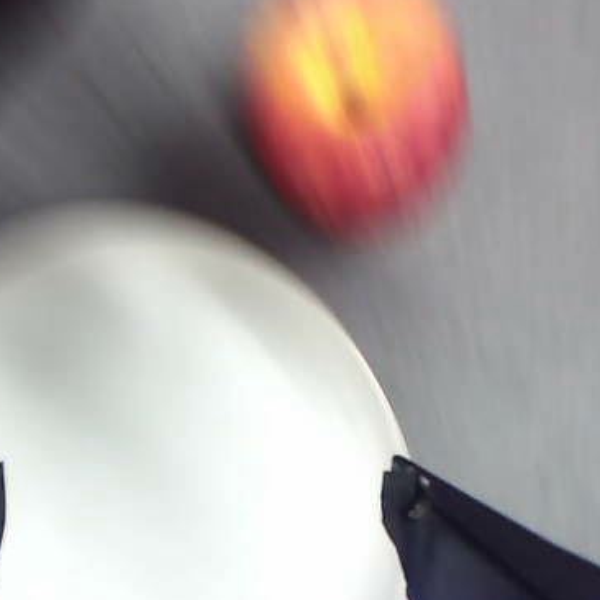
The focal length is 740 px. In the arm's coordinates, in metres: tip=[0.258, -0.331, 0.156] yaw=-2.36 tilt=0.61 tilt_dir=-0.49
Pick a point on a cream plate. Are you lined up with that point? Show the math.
Cream plate: pixel (122, 464)
Going straight down, the gripper lands at: (283, 492)
Offset right in the picture ≈ -0.062 m
Offset up in the picture ≈ 0.012 m
Picture right, in the arm's axes = (cos(yaw), sin(yaw)) = (cos(-2.36), sin(-2.36)) = (-0.710, -0.704)
Picture up, in the arm's axes = (-sin(yaw), cos(yaw)) = (0.704, -0.710)
Move = offset right × picture right + offset up × picture up = -0.062 × (-0.710, -0.704) + 0.012 × (0.704, -0.710) = (0.052, 0.035) m
New position = tip + move = (0.258, -0.331) + (0.052, 0.035) = (0.310, -0.296) m
Distance to move = √(0.052² + 0.035²) = 0.063 m
Lined up (within 0.02 m)? 0.063 ≥ 0.02, so no
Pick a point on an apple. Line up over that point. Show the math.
Apple: pixel (358, 86)
Going straight down, the gripper lands at: (283, 492)
Offset right in the picture ≈ 0.035 m
Offset up in the picture ≈ 0.125 m
Picture right, in the arm's axes = (cos(yaw), sin(yaw)) = (cos(-2.36), sin(-2.36)) = (-0.710, -0.704)
Picture up, in the arm's axes = (-sin(yaw), cos(yaw)) = (0.704, -0.710)
Move = offset right × picture right + offset up × picture up = 0.035 × (-0.710, -0.704) + 0.125 × (0.704, -0.710) = (0.063, -0.113) m
New position = tip + move = (0.258, -0.331) + (0.063, -0.113) = (0.321, -0.444) m
Distance to move = √(0.063² + (-0.113)²) = 0.129 m
Lined up already (within 0.02 m)? 0.129 ≥ 0.02, so no
